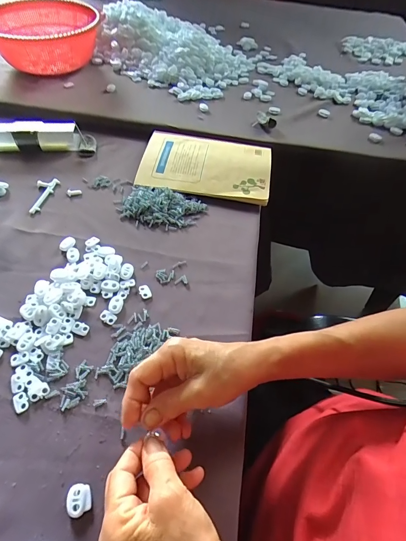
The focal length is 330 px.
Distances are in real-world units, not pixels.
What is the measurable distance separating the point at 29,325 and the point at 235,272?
9.84 inches

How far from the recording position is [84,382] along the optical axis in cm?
33.4

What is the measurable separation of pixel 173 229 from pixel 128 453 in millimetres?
293

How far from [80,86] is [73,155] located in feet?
0.705

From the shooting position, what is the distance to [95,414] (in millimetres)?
317

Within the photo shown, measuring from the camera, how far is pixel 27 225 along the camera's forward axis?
1.525ft

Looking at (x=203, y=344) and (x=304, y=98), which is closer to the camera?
(x=203, y=344)

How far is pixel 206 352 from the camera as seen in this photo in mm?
274

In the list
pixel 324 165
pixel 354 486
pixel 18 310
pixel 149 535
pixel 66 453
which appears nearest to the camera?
pixel 149 535

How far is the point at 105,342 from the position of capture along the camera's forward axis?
361 mm

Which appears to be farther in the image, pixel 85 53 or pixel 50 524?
pixel 85 53

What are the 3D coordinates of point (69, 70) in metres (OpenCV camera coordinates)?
(-0.290, -0.435, 0.718)

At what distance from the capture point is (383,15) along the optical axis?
4.047 feet

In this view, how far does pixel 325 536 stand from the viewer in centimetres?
24.3

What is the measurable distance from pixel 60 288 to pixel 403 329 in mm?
366

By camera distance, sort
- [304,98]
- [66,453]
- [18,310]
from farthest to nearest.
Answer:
[304,98] > [18,310] > [66,453]

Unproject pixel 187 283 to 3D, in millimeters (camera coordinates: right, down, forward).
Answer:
(-20, 17, 415)

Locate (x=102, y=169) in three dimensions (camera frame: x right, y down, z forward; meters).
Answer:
(-0.164, -0.165, 0.541)

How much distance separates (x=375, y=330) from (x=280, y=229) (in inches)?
20.65

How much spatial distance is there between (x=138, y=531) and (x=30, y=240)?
370mm

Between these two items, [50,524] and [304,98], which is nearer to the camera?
[50,524]

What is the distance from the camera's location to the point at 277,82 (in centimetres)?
74.2

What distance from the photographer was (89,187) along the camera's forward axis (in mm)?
518
